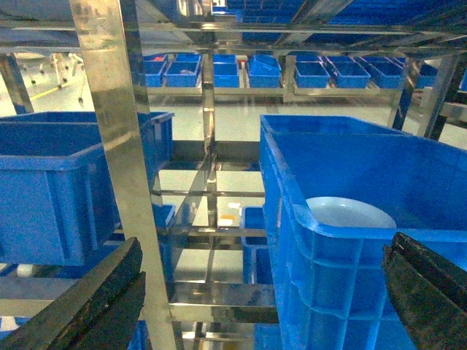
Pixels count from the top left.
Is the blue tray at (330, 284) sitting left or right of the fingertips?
right
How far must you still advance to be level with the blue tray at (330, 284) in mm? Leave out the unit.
86
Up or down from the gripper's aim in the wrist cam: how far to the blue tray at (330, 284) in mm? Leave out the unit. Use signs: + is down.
119
